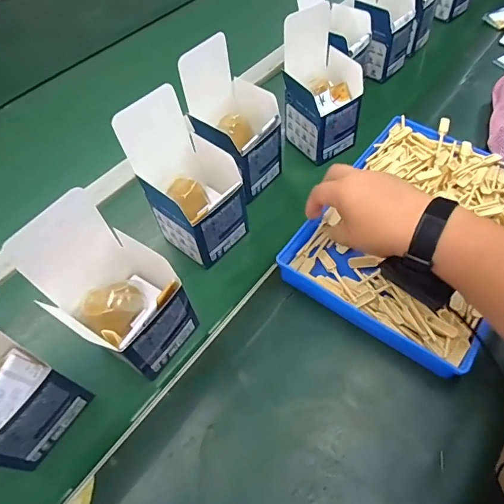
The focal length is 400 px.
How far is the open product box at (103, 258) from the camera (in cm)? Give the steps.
Endpoints: (29, 222), (180, 348)
Real size ≈ 19.0 cm
Apparent size = √((180 - 29)² + (348 - 222)²) = 197 px
Depth = focal length × real size / apparent size = 400 × 19.0 / 197 = 38.6 cm
